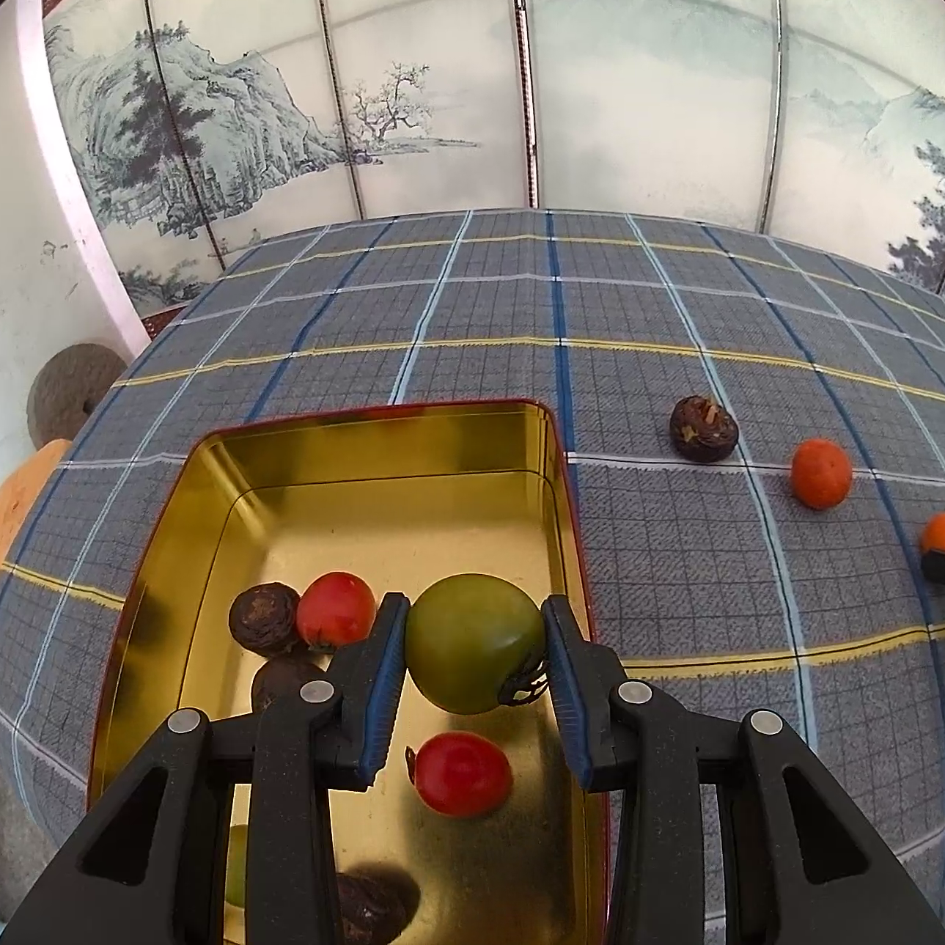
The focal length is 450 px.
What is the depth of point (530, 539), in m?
0.20
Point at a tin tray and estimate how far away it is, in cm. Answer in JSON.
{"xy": [403, 496], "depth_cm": 22.3}
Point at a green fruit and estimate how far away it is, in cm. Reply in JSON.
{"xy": [472, 628], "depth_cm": 9.7}
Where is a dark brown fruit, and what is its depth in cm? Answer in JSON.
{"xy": [704, 433], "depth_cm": 21.0}
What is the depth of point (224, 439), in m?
0.20
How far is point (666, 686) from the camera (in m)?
0.15
